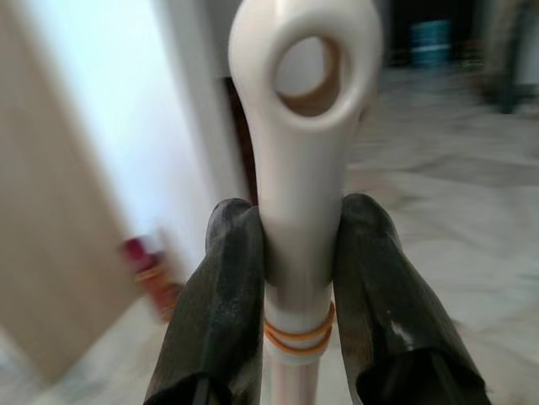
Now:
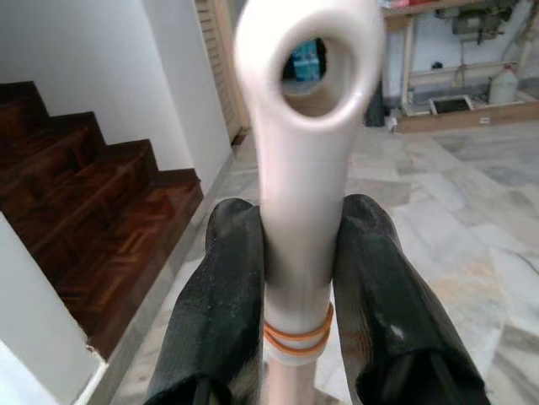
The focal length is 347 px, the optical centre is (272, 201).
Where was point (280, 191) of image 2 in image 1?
moved
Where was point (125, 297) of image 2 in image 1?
hidden
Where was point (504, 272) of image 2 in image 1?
out of view
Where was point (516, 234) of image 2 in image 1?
out of view
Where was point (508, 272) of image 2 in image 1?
out of view
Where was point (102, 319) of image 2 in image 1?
hidden
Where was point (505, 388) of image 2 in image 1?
out of view
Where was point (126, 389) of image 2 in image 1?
hidden
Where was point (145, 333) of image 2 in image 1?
hidden
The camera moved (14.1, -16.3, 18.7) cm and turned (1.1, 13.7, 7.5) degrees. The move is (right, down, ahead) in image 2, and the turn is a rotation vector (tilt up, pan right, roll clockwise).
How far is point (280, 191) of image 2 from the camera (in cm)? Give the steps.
Match in image 1: it moved, so can't triangulate
Depth ≈ 7.4 cm
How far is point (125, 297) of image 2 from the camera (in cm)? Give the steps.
Match in image 1: hidden, so can't triangulate
Depth ≈ 96.6 cm
